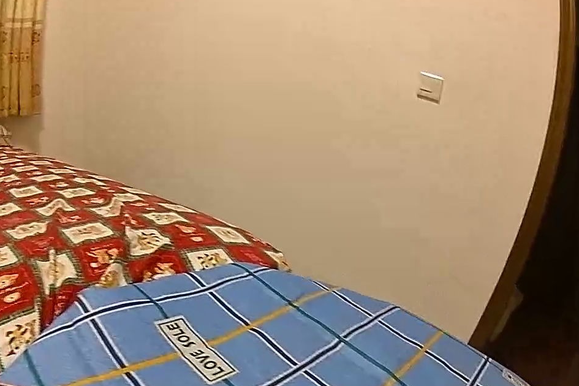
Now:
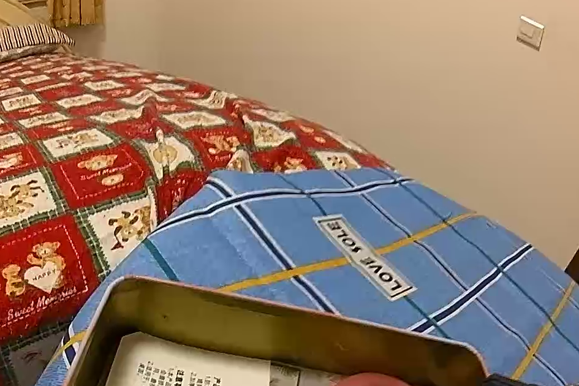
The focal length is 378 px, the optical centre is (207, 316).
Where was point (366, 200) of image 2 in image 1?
[213, 297]
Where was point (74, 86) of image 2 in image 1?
[1, 192]
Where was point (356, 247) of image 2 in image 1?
[189, 342]
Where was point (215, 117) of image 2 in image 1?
[106, 228]
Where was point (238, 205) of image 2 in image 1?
[93, 319]
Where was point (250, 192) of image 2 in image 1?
[104, 306]
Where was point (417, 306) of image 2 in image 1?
out of view
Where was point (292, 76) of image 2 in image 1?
[210, 161]
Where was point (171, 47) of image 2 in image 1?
[102, 135]
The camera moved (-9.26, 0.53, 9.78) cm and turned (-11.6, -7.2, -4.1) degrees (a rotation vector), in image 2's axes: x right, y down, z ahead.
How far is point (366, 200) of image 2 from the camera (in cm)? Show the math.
Same point in image 1: (213, 297)
Lens distortion: too large to triangulate
Depth by eye ≈ 35.0 cm
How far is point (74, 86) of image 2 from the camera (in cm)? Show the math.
Same point in image 1: (1, 192)
Lens distortion: too large to triangulate
Depth by eye ≈ 69.4 cm
